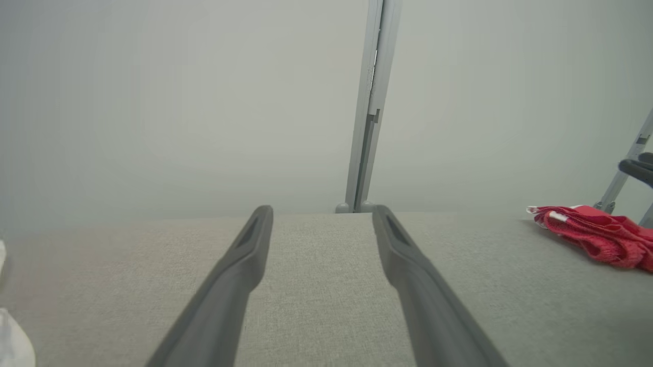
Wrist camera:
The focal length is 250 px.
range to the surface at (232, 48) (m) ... 0.507
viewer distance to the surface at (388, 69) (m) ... 0.589
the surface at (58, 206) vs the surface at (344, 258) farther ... surface at (58, 206)
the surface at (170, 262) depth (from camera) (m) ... 0.276
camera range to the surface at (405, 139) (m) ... 0.674
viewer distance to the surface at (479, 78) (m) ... 0.627
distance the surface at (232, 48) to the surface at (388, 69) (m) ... 0.349
